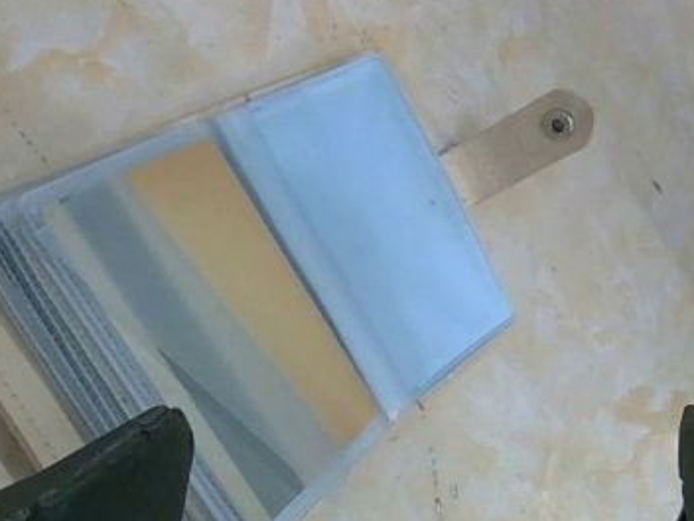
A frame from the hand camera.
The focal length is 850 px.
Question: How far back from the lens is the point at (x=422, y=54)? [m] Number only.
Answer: 0.302

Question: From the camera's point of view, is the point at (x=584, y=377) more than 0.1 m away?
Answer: Yes.

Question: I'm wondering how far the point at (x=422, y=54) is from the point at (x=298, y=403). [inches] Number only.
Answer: 5.8

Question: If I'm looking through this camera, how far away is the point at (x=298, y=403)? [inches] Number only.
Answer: 8.3

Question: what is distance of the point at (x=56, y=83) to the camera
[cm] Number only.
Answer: 21.8

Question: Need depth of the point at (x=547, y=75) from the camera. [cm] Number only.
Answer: 34.5

